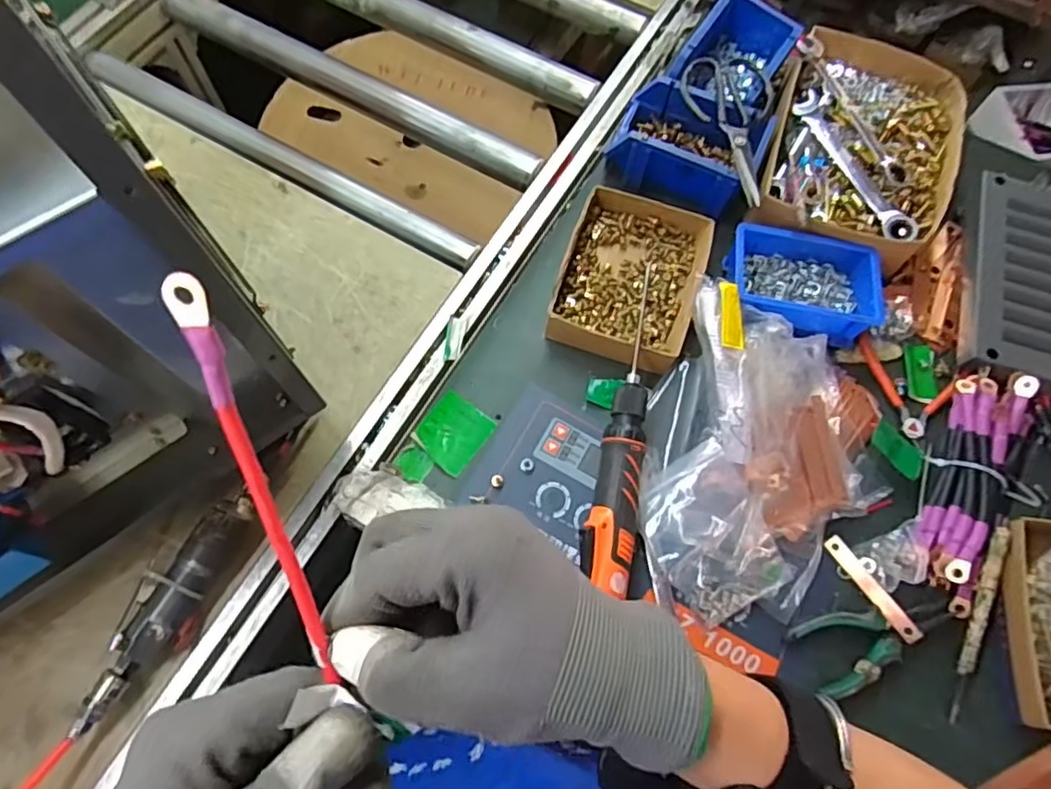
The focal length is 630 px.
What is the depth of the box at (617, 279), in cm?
66.5
